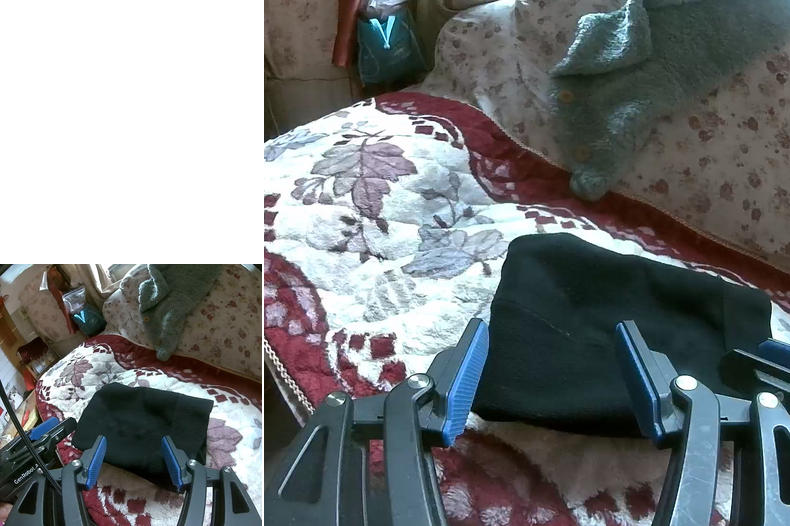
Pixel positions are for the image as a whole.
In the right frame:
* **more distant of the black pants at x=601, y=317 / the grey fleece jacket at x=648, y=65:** The grey fleece jacket.
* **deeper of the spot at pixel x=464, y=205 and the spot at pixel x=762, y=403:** The spot at pixel x=464, y=205.
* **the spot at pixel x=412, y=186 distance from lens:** 36.6 centimetres.
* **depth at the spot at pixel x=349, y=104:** 85.4 centimetres.
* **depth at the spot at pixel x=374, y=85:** 75.7 centimetres.
